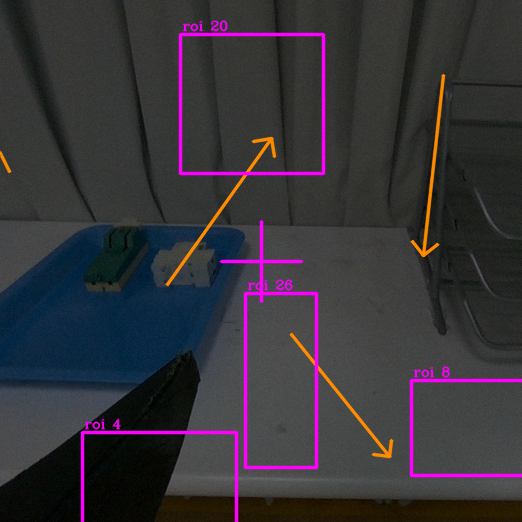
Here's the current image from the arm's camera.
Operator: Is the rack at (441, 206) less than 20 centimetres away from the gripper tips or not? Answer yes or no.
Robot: no
